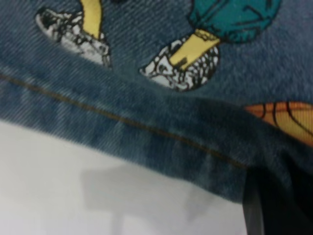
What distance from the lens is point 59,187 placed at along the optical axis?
18.1cm

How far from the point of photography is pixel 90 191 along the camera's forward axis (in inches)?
6.97

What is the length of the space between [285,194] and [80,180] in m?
0.12

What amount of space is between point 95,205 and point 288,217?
11.9cm

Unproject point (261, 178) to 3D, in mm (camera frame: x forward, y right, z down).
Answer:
(114, 38, 22)

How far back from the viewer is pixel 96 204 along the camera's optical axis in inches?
7.04

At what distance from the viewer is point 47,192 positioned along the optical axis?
7.25 inches

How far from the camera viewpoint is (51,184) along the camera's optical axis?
0.18m

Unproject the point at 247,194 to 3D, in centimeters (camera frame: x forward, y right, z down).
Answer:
(12.2, 3.5, 3.0)

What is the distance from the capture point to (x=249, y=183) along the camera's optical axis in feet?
0.39

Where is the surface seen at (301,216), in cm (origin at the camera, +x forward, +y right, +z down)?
(9.2, 4.3, 2.9)

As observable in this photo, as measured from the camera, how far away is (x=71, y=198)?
181mm

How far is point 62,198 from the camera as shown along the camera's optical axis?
0.600ft

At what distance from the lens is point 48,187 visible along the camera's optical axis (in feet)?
0.60

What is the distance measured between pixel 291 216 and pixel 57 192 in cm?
13.7
